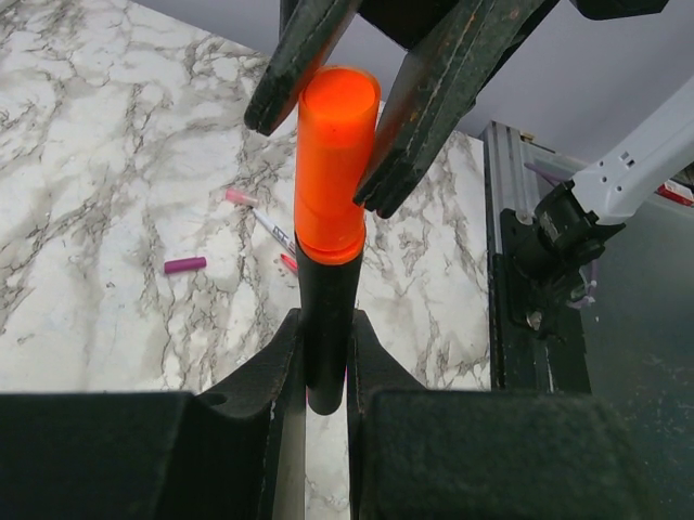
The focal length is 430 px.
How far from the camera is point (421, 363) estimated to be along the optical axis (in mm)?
471

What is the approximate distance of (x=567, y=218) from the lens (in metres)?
0.481

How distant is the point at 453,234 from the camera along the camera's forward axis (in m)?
0.597

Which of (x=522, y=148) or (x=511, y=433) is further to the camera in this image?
(x=522, y=148)

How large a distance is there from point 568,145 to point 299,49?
33.54 inches

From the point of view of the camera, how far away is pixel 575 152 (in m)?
0.799

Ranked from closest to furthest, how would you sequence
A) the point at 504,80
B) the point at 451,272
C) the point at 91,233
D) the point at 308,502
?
the point at 308,502 < the point at 91,233 < the point at 451,272 < the point at 504,80

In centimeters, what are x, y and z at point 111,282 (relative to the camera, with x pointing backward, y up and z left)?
(-40.9, -1.6, 23.2)

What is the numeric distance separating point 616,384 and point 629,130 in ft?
1.543

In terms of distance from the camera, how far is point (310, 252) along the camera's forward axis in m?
0.100

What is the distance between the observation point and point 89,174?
0.464 m

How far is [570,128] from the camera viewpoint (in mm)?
761

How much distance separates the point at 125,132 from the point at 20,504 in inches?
22.31

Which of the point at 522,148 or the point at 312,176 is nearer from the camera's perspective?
the point at 312,176

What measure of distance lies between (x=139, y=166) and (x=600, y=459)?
543 mm

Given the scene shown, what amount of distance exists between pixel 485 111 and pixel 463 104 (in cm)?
75.9

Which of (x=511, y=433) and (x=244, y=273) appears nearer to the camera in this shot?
(x=511, y=433)

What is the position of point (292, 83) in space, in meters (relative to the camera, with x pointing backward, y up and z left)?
(-0.074, 0.032, 0.010)

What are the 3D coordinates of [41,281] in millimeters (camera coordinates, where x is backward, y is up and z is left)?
(-390, -15, 286)

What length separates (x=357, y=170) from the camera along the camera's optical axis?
3.38 inches

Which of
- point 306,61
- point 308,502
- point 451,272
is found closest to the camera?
point 306,61

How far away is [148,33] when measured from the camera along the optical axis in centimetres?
61.7

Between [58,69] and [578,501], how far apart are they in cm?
68.1
